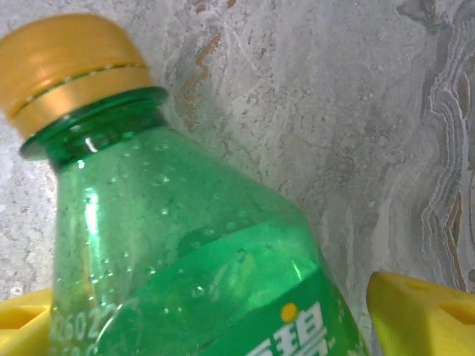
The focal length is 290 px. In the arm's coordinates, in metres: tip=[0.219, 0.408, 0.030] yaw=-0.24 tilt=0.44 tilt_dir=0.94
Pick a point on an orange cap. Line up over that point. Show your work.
Orange cap: pixel (64, 62)
Spot straight below the gripper: (236, 276)
Offset right in the image ~ -0.039 m
Offset up in the image ~ 0.061 m
Image right, in the arm's axes = (cos(yaw), sin(yaw)) = (cos(-0.24), sin(-0.24)) = (0.971, -0.238)
Image up, in the arm's axes = (-sin(yaw), cos(yaw)) = (0.238, 0.971)
Move = offset right * image right + offset up * image up = -0.039 * (0.971, -0.238) + 0.061 * (0.238, 0.971) = (-0.023, 0.069) m
Goal = tip + move = (0.219, 0.408) + (-0.023, 0.069) = (0.196, 0.477) m
Length of the move = sqrt((-0.023)**2 + 0.069**2) = 0.073 m
Lined up before the move (within 0.02 m)? 0.073 >= 0.02, so no
